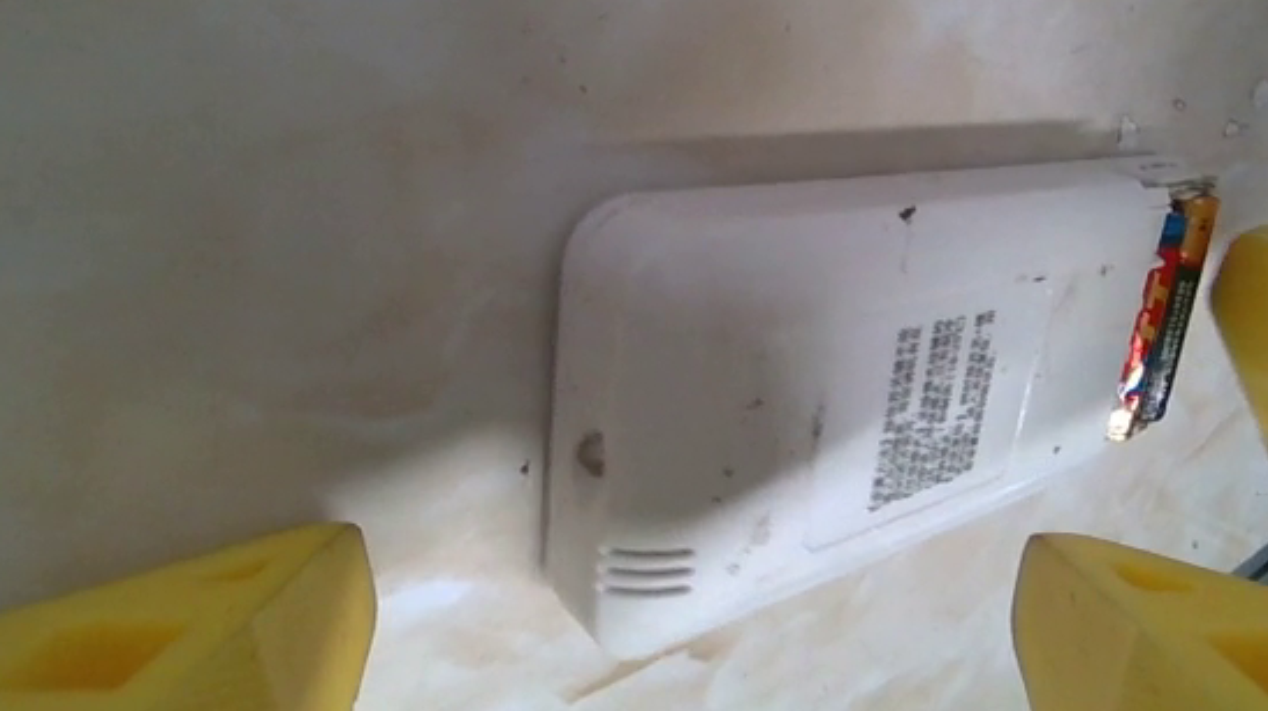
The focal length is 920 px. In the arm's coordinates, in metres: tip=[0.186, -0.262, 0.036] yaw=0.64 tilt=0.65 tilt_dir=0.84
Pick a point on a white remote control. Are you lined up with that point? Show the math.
White remote control: pixel (749, 443)
Where the gripper would land if lowered vertically: (665, 547)
Error right in the image ≈ 0.011 m
Error up in the image ≈ 0.009 m
Image right, in the arm's axes = (cos(yaw), sin(yaw)) = (cos(0.64), sin(0.64)) = (0.802, 0.597)
Image up, in the arm's axes = (-sin(yaw), cos(yaw)) = (-0.597, 0.802)
Move = error right · image right + error up · image up = 0.011 · (0.802, 0.597) + 0.009 · (-0.597, 0.802) = (0.003, 0.014) m
New position = tip + move = (0.186, -0.262) + (0.003, 0.014) = (0.189, -0.248) m
Length of the move = √(0.003² + 0.014²) = 0.014 m
Lined up (within 0.02 m)? 0.014 < 0.02, so yes
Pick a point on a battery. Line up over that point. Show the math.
Battery: pixel (1160, 316)
Where the gripper would land if lowered vertically: (665, 547)
Error right in the image ≈ 0.099 m
Error up in the image ≈ 0.002 m
Image right, in the arm's axes = (cos(yaw), sin(yaw)) = (cos(0.64), sin(0.64)) = (0.802, 0.597)
Image up, in the arm's axes = (-sin(yaw), cos(yaw)) = (-0.597, 0.802)
Move = error right · image right + error up · image up = 0.099 · (0.802, 0.597) + 0.002 · (-0.597, 0.802) = (0.078, 0.061) m
New position = tip + move = (0.186, -0.262) + (0.078, 0.061) = (0.264, -0.201) m
Length of the move = √(0.078² + 0.061²) = 0.099 m
Lined up before the move (within 0.02 m)? 0.099 ≥ 0.02, so no
